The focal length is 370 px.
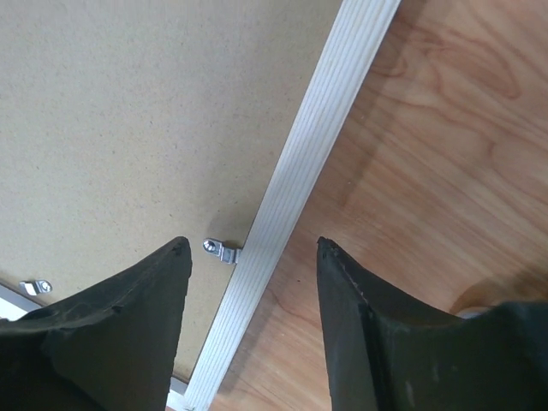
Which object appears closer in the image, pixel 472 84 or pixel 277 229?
pixel 472 84

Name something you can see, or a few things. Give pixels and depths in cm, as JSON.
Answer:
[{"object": "small metal clips", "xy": [219, 250], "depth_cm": 16.7}]

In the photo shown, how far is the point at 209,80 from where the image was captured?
140 mm

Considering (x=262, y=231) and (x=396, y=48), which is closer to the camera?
(x=396, y=48)

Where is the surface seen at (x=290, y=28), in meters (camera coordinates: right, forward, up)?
(0.006, 0.127, 0.062)

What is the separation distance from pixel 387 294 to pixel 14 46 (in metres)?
0.178

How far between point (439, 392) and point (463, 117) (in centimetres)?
10.6

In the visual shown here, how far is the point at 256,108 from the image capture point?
14.1 cm

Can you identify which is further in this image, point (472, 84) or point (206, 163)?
point (206, 163)

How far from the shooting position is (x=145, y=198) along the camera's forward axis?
0.542 ft

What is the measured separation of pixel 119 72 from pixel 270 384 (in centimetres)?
17.3

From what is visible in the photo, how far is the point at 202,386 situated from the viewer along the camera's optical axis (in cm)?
19.0

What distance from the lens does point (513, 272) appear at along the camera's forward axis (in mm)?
147

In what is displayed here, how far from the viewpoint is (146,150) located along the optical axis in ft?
0.514

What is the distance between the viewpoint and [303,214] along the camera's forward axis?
15.9cm

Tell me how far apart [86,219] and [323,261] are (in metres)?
0.120

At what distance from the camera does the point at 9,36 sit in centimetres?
15.3

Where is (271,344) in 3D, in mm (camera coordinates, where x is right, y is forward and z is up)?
(-2, 191, -72)
